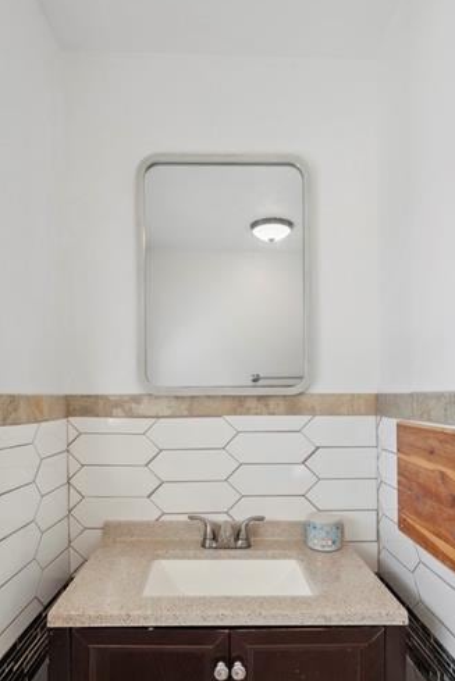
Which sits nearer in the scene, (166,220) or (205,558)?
(205,558)

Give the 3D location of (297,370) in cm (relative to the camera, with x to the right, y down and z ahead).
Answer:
(23, 11, 168)

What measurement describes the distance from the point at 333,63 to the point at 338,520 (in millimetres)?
1508

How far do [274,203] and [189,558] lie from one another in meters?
1.17

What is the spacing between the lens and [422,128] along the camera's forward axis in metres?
1.38

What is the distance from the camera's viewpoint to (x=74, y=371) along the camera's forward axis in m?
1.70

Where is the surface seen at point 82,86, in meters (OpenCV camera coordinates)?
(-0.47, -0.82, 1.79)

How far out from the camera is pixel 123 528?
162 cm

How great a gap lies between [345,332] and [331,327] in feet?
0.17

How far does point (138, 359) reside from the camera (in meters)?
1.70

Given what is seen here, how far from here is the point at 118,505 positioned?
163 cm

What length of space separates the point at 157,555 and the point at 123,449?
37cm

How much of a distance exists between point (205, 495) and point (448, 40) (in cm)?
138

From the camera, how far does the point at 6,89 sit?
135cm

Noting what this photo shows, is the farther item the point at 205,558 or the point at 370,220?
the point at 370,220

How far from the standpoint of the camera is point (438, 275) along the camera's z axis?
1247 millimetres

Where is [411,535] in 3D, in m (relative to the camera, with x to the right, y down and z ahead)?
(0.50, 0.53, 1.31)

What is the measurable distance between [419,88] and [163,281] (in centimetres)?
91

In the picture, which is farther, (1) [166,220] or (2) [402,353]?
(1) [166,220]

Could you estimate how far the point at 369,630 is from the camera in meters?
1.07

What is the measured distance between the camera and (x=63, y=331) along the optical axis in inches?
66.0
